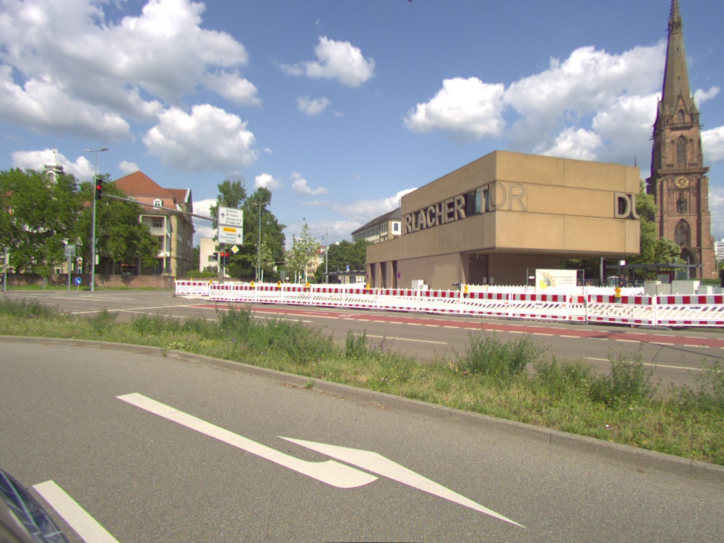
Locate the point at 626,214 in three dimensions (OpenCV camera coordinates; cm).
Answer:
(1436, -300, 2403)

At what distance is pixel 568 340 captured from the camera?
11.4 metres

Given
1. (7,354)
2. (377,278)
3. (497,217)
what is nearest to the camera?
(7,354)

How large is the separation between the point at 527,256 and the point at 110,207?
237ft

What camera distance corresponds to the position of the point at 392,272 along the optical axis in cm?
3605

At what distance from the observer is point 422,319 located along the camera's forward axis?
1668 centimetres

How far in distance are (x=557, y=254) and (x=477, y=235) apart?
15.8ft

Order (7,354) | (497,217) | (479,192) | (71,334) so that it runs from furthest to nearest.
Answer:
(479,192)
(497,217)
(71,334)
(7,354)

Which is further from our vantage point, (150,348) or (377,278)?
(377,278)

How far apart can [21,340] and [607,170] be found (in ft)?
84.0

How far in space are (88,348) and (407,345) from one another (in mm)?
6644

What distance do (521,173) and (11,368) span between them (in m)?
21.0

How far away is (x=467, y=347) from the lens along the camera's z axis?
10.1 meters

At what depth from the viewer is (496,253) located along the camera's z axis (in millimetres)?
24076

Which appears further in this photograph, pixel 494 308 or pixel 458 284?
pixel 458 284

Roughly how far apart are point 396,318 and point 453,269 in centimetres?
968

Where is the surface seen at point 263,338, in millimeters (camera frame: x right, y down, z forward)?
(-2015, 1340, 9345)

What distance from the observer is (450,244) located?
26355 mm

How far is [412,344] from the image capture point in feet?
34.6

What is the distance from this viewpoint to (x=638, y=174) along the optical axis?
79.9 ft

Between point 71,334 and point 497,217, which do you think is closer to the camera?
point 71,334

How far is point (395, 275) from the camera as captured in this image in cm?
3609

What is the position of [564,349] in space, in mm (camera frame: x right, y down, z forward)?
(4395, 1640, 9639)
